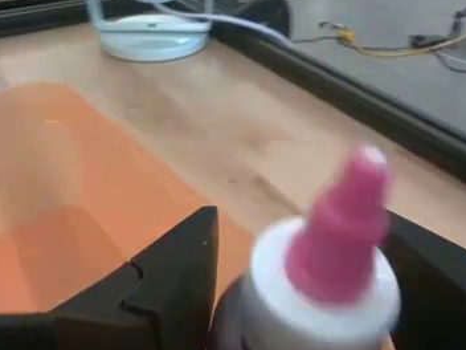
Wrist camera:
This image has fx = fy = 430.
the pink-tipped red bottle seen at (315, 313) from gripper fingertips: 0.04 meters
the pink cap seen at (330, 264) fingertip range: 0.04 meters
